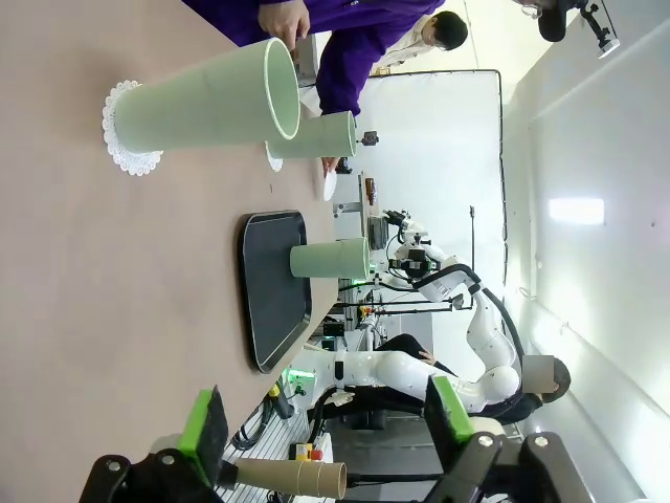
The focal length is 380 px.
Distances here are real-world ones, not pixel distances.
As the crow flies, pixel (x=627, y=369) to pixel (x=230, y=369) is 104.6 inches.
The depth of pixel (x=157, y=253) exceeds that of pixel (x=37, y=60) by 6.7 inches.
Of pixel (x=382, y=85) and pixel (x=294, y=481), nearest the camera position is pixel (x=294, y=481).
Pixel (x=230, y=369) lies at roughly 20.0 inches from the camera.
Judging by eye, pixel (x=627, y=369) is 76.1 inches from the camera.
Pixel (x=568, y=347) is at a depth of 113.3 inches.
The direct distance between pixel (x=157, y=253) and pixel (x=294, y=481) works out to 23.8 inches.
